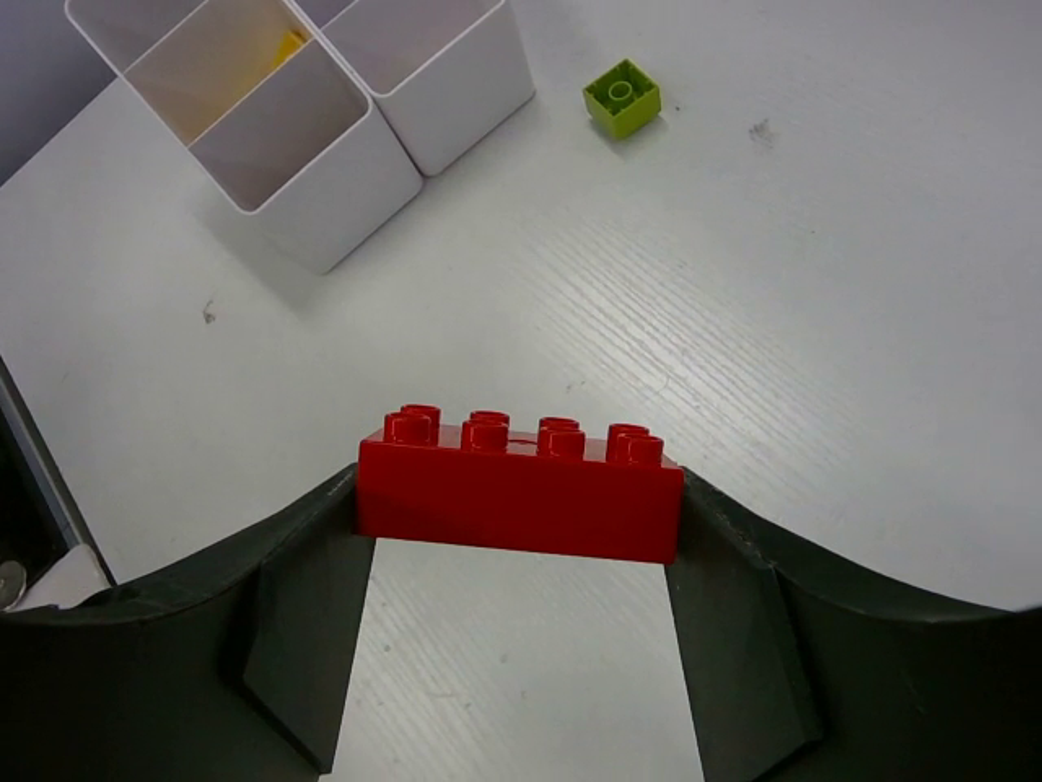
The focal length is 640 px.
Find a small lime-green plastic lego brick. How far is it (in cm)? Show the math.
Location: (624, 101)
Endpoints: (596, 119), (651, 80)
Apparent span = sqrt((651 - 596)**2 + (119 - 80)**2) = 67 px
Real span ~ 3.7 cm
Distance from the camera = focal length * real span / apparent span = 640 * 3.7 / 67 = 35.3 cm
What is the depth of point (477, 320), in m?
0.360
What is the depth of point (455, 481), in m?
0.126
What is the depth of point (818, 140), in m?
0.339
